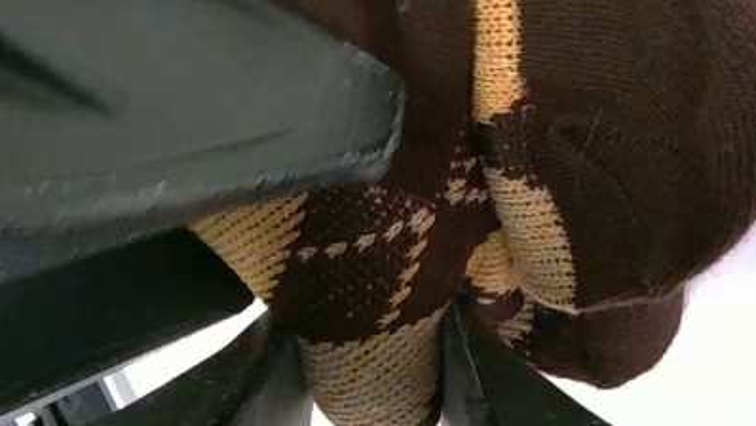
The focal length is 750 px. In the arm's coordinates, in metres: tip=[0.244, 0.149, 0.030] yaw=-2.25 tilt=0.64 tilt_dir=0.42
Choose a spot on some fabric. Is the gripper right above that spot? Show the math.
Fabric: pixel (603, 42)
Going straight down, the gripper lands at: (435, 248)
Gap right in the image ≈ 0.039 m
Gap up in the image ≈ 0.063 m
Image right, in the arm's axes = (cos(yaw), sin(yaw)) = (cos(-2.25), sin(-2.25)) = (-0.628, -0.778)
Image up, in the arm's axes = (-sin(yaw), cos(yaw)) = (0.778, -0.628)
Move = gap right × image right + gap up × image up = 0.039 × (-0.628, -0.778) + 0.063 × (0.778, -0.628) = (0.025, -0.070) m
Goal = tip + move = (0.244, 0.149) + (0.025, -0.070) = (0.269, 0.079) m
Length of the move = √(0.025² + (-0.070)²) = 0.074 m
Lined up (within 0.02 m)? 0.074 ≥ 0.02, so no
